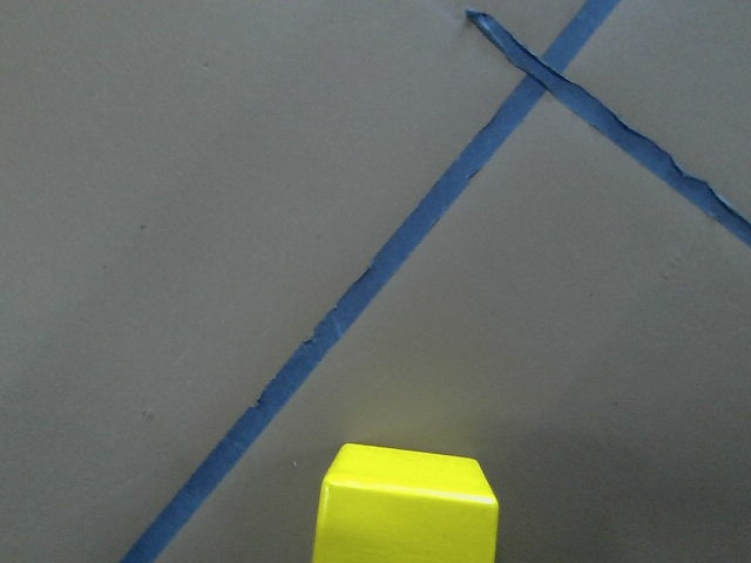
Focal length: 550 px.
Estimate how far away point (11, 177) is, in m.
0.212
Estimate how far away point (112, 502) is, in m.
0.203
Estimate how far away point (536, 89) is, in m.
0.206
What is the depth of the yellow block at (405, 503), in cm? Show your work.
Physical size ≈ 5.0 cm
Endpoints: (319, 503), (498, 503)
Size in pixels = 498 − 319 = 179 px
Distance from the camera = focal length × physical size / size in pixels = 550 × 5.0 / 179 = 15.4 cm
